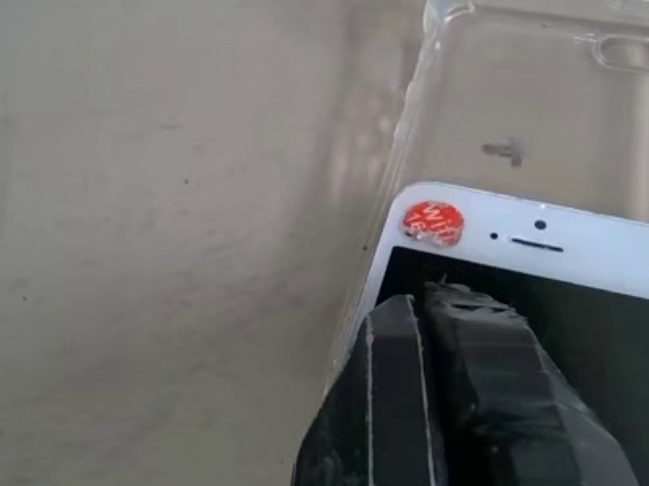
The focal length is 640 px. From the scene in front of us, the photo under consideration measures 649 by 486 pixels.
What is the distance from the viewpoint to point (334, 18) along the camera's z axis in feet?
0.47

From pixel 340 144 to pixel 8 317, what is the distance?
0.07 metres

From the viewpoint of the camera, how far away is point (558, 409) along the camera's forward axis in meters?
0.06

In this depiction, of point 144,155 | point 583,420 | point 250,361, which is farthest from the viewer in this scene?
point 144,155

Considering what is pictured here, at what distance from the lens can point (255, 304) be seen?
0.12m

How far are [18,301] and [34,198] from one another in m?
0.02

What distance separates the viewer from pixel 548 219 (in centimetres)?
10.6

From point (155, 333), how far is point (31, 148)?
5.3 cm

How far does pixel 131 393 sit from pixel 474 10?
104 mm

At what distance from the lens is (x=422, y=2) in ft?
0.46

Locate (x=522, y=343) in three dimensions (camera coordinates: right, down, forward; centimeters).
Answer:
(2.3, 1.2, 7.3)

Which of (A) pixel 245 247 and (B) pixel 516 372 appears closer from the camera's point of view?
(B) pixel 516 372

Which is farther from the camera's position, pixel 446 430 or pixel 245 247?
pixel 245 247

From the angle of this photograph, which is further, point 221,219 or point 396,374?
point 221,219

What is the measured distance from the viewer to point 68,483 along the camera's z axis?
10.5 centimetres

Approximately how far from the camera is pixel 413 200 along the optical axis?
11.2 centimetres

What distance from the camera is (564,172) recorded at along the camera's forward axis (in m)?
0.12

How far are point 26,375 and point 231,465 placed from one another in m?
0.04

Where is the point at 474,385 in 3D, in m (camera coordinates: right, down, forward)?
(0.015, 0.014, 0.063)

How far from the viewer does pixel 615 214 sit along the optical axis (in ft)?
0.37

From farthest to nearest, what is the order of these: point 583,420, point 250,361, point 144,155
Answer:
point 144,155 → point 250,361 → point 583,420

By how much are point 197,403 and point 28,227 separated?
52 millimetres

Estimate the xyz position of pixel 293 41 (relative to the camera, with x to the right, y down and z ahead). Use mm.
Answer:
(-7, -44, 141)
